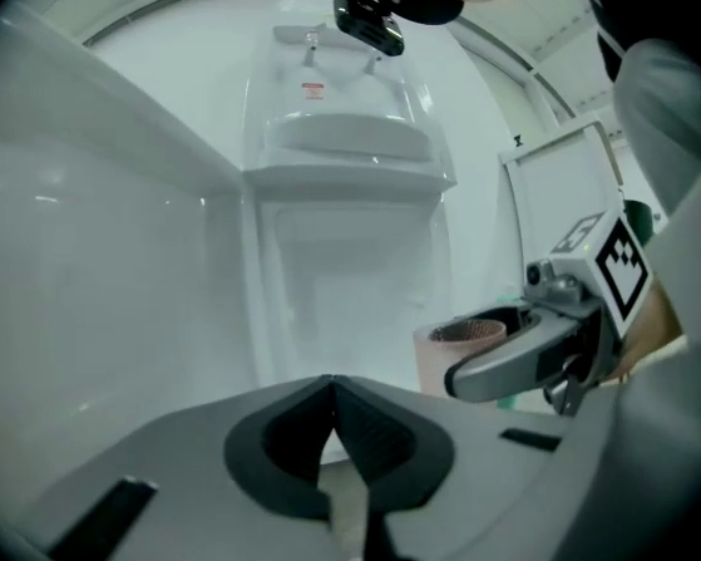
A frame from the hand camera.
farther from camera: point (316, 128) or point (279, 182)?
Farther: point (279, 182)
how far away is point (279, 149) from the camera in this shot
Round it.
17 centimetres.
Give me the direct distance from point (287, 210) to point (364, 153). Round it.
I get 12 centimetres.
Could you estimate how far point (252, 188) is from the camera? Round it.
Depth: 20 centimetres.
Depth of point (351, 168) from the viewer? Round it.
It's about 20 centimetres away.
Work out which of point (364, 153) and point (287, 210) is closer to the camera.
Point (364, 153).
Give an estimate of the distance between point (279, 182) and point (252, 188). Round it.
Best guess: 3 centimetres.
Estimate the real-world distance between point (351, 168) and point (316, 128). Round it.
Roughly 6 centimetres in a straight line.
